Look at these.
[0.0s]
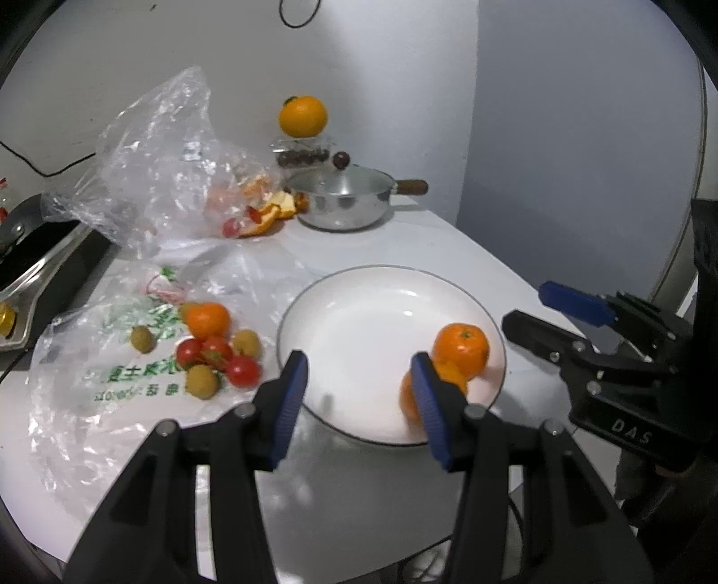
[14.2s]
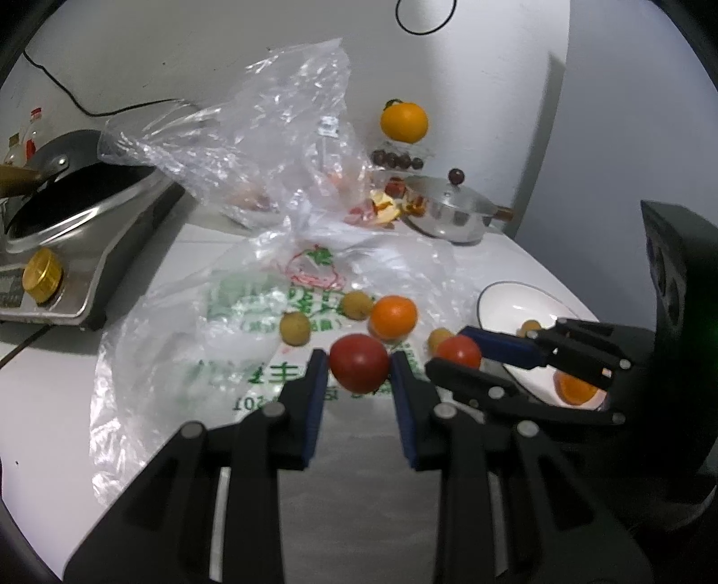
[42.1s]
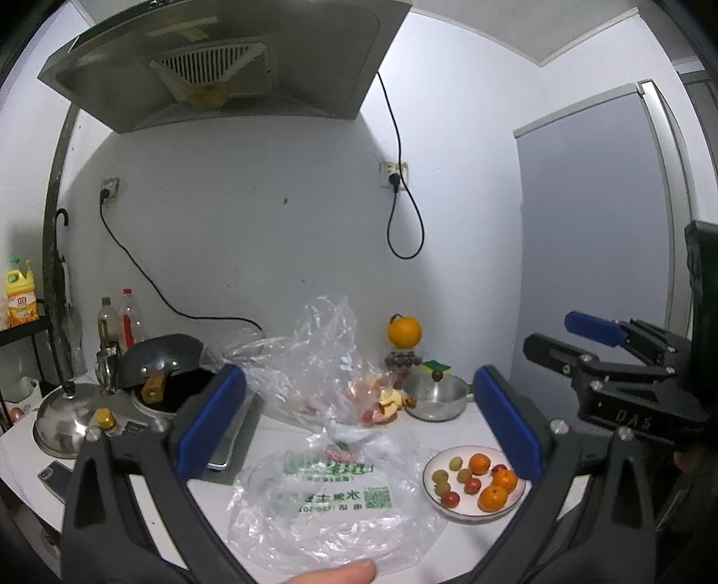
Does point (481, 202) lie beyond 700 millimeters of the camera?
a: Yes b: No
a
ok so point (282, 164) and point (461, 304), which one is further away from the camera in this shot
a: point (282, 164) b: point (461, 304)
b
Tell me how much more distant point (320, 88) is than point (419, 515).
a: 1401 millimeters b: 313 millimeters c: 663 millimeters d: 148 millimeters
b
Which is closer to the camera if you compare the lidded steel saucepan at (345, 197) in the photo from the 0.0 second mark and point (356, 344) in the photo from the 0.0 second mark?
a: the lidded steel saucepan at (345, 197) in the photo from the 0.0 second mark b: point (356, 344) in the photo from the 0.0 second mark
b
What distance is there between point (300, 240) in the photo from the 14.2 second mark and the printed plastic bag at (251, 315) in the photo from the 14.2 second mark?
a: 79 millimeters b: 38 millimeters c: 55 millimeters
a
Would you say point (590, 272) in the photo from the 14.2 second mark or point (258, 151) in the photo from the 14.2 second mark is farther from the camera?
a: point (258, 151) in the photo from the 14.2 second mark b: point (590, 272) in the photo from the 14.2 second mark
b
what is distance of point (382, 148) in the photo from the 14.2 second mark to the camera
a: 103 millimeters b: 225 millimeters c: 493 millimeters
c
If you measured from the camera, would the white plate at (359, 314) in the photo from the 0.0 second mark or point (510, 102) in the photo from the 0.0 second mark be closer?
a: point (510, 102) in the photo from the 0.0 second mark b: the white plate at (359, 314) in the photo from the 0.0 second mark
b
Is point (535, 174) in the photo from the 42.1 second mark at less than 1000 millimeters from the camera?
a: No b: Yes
b
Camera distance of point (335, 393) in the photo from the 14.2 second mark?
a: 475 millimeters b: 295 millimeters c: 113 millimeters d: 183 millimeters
d
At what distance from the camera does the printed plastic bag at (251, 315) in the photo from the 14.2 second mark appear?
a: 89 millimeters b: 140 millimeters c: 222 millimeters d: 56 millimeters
c
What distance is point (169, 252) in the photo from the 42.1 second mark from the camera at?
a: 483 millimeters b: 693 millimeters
b
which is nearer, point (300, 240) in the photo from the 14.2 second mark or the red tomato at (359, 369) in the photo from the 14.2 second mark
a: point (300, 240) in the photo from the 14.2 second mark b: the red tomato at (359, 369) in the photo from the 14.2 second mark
b
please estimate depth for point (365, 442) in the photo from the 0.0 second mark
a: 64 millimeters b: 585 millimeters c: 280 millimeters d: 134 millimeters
d
